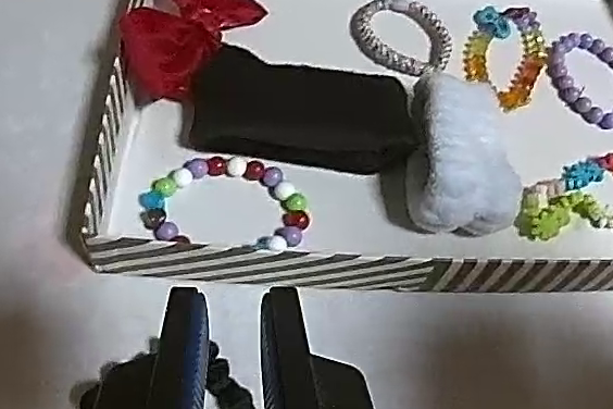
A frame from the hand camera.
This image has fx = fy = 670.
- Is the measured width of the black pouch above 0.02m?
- yep
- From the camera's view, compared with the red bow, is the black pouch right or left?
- right
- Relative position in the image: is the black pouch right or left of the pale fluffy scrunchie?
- left
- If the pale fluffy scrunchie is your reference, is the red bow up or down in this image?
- up
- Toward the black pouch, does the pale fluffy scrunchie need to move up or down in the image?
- up
